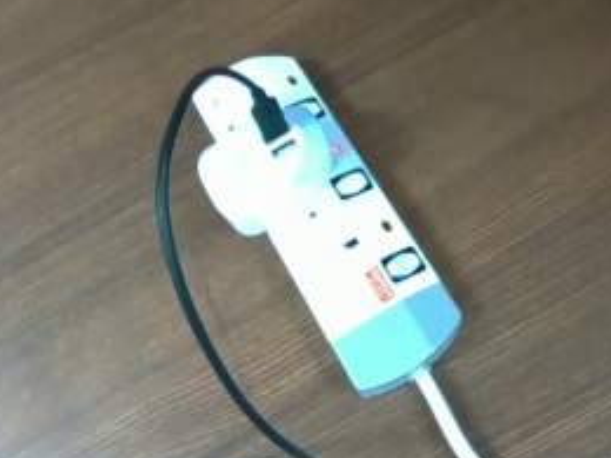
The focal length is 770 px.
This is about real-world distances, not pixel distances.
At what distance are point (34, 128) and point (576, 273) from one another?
34.7cm

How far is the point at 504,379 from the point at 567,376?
1.23 inches

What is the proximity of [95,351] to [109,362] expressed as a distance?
0.011 metres

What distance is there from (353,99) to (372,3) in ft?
0.231

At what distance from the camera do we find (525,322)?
39.6 centimetres

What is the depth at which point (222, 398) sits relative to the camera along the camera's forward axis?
1.361 feet

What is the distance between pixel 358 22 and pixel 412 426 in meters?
0.248

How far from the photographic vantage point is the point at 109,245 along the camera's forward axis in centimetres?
45.9

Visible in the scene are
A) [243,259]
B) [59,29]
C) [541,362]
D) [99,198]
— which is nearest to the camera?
[541,362]

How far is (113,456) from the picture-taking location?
416 mm

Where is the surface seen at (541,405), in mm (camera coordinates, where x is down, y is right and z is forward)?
(87, 118, 381)

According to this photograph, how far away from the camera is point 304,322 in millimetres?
420

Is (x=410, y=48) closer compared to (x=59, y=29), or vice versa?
(x=410, y=48)

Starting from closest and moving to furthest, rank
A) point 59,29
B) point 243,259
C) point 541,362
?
1. point 541,362
2. point 243,259
3. point 59,29

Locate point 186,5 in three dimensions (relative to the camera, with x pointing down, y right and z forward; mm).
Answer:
(-151, -80, 508)

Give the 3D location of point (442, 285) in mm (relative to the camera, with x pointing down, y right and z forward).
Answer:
(30, 74, 411)

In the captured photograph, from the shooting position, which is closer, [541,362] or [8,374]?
[541,362]

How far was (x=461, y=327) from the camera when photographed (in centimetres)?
40.1

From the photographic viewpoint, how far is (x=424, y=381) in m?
0.388

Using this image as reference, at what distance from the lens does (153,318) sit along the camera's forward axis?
0.438 meters

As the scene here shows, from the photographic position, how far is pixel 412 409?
39.4 centimetres

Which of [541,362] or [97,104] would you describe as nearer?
[541,362]

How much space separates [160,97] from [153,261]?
11.0 centimetres
